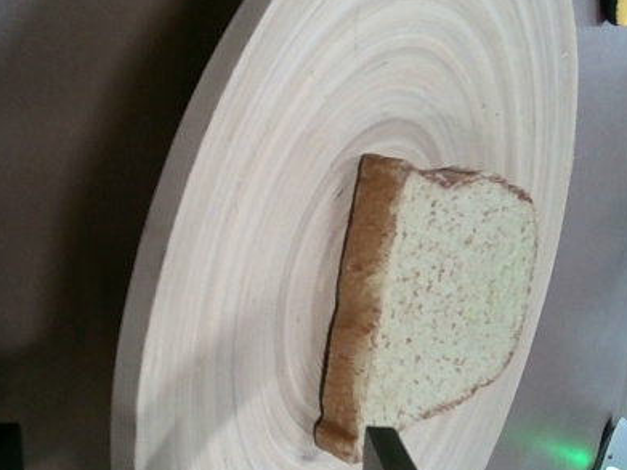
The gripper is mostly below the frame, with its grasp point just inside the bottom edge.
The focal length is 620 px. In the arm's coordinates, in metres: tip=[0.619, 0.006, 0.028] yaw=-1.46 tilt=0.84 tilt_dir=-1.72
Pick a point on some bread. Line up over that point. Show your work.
Bread: at (438, 260)
Where the gripper would land: (187, 463)
Offset right in the image ≈ 0.140 m
Offset up in the image ≈ 0.022 m
Image right, in the arm's axes = (cos(yaw), sin(yaw)) = (cos(-1.46), sin(-1.46)) = (0.111, -0.994)
Image up, in the arm's axes = (-sin(yaw), cos(yaw)) = (0.994, 0.111)
Move = offset right × image right + offset up × image up = 0.140 × (0.111, -0.994) + 0.022 × (0.994, 0.111) = (0.037, -0.137) m
New position = tip + move = (0.619, 0.006) + (0.037, -0.137) = (0.656, -0.131) m
Distance to move = √(0.037² + (-0.137)²) = 0.142 m
Lined up already (within 0.02 m)? 0.142 ≥ 0.02, so no
